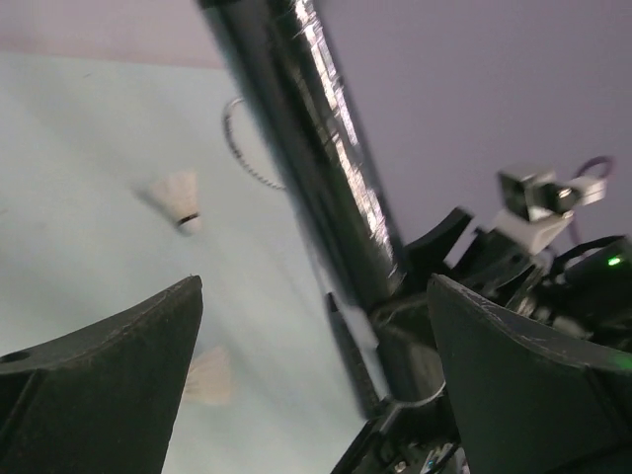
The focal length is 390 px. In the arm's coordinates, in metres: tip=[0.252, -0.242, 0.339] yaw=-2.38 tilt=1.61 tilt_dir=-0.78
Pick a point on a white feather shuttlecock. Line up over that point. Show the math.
White feather shuttlecock: at (174, 193)
Spot straight below the gripper: (104, 460)
Gap right in the image ≈ -0.030 m (as if seen from straight overhead; perspective puts the point's pixel right of the landing spot)
Gap up in the image ≈ 0.308 m
Image right, in the arm's axes = (cos(yaw), sin(yaw)) = (cos(-2.38), sin(-2.38)) = (-0.724, -0.690)
Image up, in the arm's axes = (-sin(yaw), cos(yaw)) = (0.690, -0.724)
Move = gap right · image right + gap up · image up = -0.030 · (-0.724, -0.690) + 0.308 · (0.690, -0.724) = (0.234, -0.202) m
New position = tip + move = (0.252, -0.242) + (0.234, -0.202) = (0.486, -0.444) m
Distance to move = √(0.234² + (-0.202)²) = 0.309 m
Already lined up (within 0.02 m)? 0.309 ≥ 0.02, so no
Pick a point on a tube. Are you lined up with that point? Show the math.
Tube: at (273, 43)
Spot straight below the gripper: (104, 460)
Gap right in the image ≈ -0.042 m (as if seen from straight overhead; perspective puts the point's pixel right of the landing spot)
Gap up in the image ≈ 0.128 m
Image right, in the arm's axes = (cos(yaw), sin(yaw)) = (cos(-2.38), sin(-2.38)) = (-0.724, -0.690)
Image up, in the arm's axes = (-sin(yaw), cos(yaw)) = (0.690, -0.724)
Move = gap right · image right + gap up · image up = -0.042 · (-0.724, -0.690) + 0.128 · (0.690, -0.724) = (0.119, -0.064) m
New position = tip + move = (0.252, -0.242) + (0.119, -0.064) = (0.371, -0.306) m
Distance to move = √(0.119² + (-0.064)²) = 0.135 m
Lined up (within 0.02 m)? 0.135 ≥ 0.02, so no
